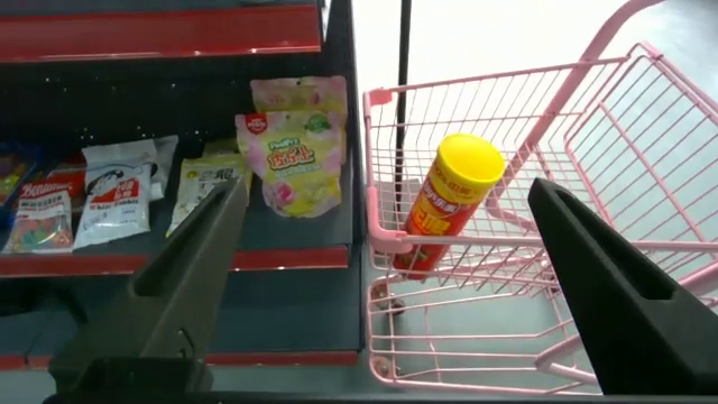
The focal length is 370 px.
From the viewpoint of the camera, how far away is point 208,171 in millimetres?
742

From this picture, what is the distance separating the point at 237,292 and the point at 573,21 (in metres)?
2.728

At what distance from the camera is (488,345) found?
1.043 m

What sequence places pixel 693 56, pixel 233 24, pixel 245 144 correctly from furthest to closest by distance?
pixel 693 56 → pixel 245 144 → pixel 233 24

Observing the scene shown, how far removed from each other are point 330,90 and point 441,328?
759 mm

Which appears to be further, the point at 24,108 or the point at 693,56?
the point at 693,56

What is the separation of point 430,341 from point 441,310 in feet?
0.361

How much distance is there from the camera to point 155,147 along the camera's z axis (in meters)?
0.756

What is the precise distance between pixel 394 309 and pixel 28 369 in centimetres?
97.2

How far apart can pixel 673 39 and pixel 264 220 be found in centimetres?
293.9

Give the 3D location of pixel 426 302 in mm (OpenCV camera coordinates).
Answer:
(210, 307, 1118)

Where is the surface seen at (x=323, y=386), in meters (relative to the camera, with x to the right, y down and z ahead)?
(-0.089, 0.482, 0.955)

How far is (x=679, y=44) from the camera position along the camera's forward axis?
7.529 feet

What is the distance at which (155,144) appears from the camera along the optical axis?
0.781 m

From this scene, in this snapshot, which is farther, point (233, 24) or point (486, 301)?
point (486, 301)

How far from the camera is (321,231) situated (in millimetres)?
673

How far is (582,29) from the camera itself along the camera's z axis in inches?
94.59

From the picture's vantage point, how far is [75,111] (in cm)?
77.1

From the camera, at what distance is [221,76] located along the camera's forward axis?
2.351 ft

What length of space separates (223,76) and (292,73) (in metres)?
0.135

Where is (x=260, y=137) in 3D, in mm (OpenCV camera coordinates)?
(-159, -105, 604)

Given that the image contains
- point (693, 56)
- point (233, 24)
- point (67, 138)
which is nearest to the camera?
point (233, 24)
